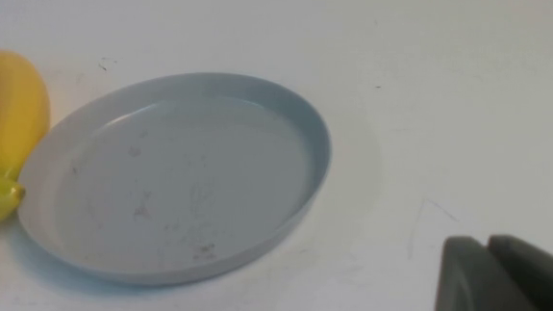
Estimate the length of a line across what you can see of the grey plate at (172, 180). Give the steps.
Physical size ≈ 18.5 cm
Opposite edges: (20, 207), (330, 152)
Apparent size = √((330 − 20)² + (207 − 152)²) = 315 px
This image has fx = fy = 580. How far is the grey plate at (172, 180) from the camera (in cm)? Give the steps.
Depth = focal length × physical size ÷ apparent size = 580 × 18.5 ÷ 315 = 34.1 cm
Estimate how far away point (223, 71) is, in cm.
46.5
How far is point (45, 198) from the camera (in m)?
0.348
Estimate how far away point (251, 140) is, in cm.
38.5
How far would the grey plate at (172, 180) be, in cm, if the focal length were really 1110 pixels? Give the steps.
Depth = focal length × physical size ÷ apparent size = 1110 × 18.5 ÷ 315 = 65.2 cm
